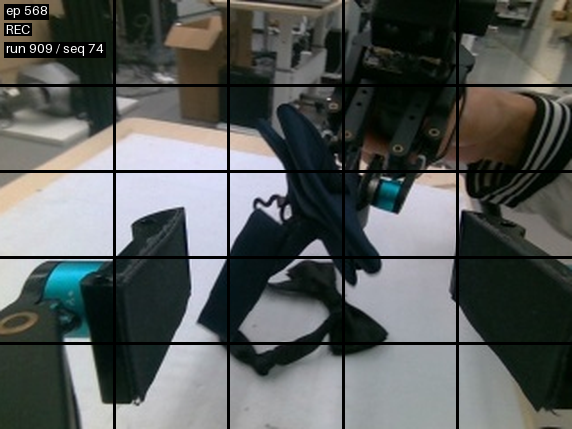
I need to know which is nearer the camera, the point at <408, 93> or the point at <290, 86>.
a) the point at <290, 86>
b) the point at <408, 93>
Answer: b
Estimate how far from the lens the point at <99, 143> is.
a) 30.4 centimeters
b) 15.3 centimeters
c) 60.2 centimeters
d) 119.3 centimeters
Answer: c
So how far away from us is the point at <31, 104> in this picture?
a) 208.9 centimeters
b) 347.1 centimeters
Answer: a
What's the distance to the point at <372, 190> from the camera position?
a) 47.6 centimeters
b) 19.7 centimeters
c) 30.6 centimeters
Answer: b
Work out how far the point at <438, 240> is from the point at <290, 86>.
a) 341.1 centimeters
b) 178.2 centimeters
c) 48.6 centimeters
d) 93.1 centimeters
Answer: b
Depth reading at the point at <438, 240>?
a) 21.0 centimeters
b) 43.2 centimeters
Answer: b
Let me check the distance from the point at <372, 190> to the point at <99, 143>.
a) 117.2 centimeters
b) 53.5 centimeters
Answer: b
